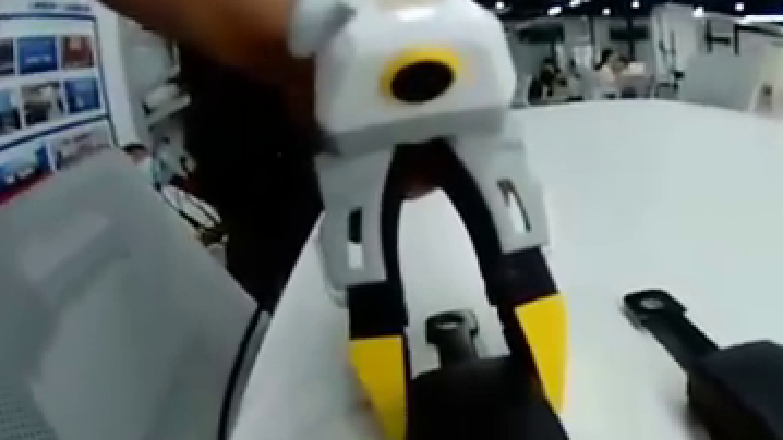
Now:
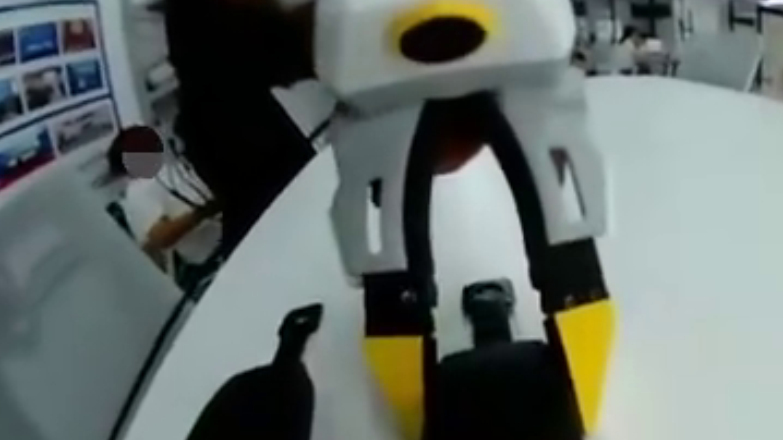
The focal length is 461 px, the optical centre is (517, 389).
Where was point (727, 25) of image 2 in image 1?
[705, 44]
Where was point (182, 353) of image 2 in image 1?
[279, 367]
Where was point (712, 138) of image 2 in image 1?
[748, 159]
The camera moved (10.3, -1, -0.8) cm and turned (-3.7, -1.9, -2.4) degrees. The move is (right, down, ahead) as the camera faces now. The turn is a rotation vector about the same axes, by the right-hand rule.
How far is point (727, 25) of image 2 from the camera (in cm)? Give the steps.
In image 1: (705, 44)
Lens distortion: too large to triangulate
Estimated depth ≈ 395.9 cm
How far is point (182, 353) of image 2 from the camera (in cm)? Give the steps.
In image 1: (279, 367)
Lens distortion: too large to triangulate
Estimated depth ≈ 26.3 cm
